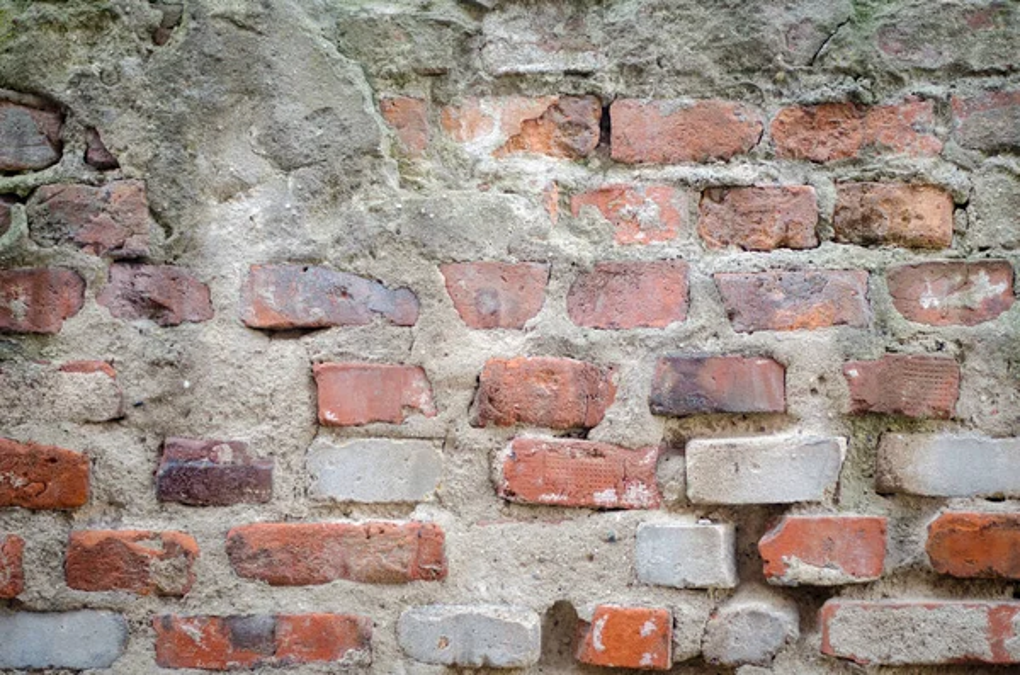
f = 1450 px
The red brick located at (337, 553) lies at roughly 64 in from the camera.
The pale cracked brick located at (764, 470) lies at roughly 63 in from the camera.
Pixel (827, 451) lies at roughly 64 in from the camera.
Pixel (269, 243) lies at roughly 65 in from the camera.
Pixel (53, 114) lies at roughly 66 in from the camera.
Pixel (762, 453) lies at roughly 64 in from the camera.
